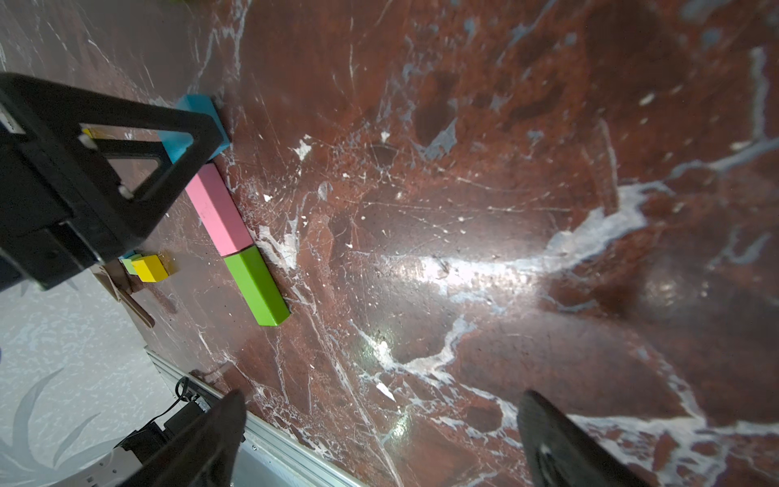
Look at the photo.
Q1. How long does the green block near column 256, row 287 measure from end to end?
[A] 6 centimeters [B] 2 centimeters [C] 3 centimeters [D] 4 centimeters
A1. [A]

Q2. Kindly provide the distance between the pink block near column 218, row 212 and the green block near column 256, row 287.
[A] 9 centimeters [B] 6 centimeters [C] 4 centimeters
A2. [B]

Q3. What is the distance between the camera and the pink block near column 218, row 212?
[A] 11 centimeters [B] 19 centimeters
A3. [B]

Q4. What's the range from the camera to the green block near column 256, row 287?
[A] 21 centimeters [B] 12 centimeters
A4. [A]

